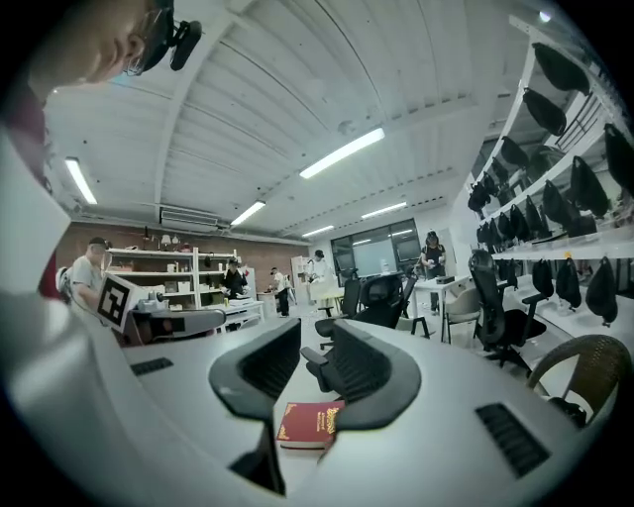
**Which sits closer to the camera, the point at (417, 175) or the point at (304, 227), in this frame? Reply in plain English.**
The point at (417, 175) is the nearer one.

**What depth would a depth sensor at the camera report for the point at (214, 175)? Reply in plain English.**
Looks like 2.06 meters.

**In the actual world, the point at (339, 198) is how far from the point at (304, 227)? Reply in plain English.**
Estimated: 1.64 meters.

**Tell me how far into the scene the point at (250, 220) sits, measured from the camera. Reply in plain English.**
Its depth is about 4.05 meters.

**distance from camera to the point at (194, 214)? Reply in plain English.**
Maybe 2.80 meters.

